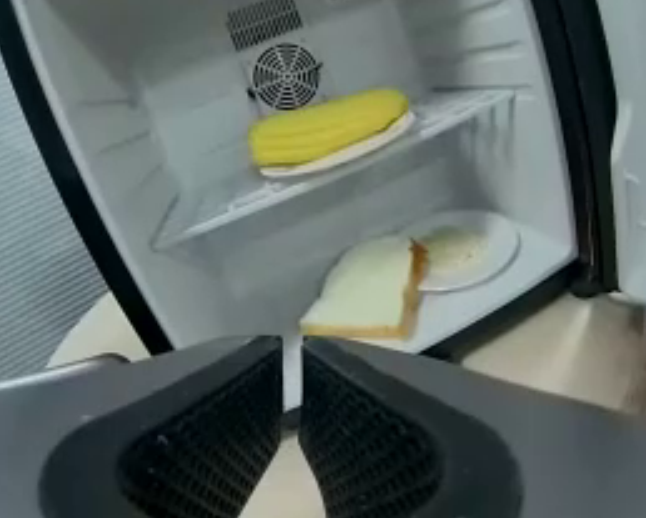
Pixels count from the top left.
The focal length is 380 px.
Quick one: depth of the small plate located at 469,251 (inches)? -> 15.6 inches
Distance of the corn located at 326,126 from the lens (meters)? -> 0.308 meters
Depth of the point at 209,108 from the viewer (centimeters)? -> 39.9 centimeters
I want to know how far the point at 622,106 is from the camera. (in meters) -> 0.212 meters
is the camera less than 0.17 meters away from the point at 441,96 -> no
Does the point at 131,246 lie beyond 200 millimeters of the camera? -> yes
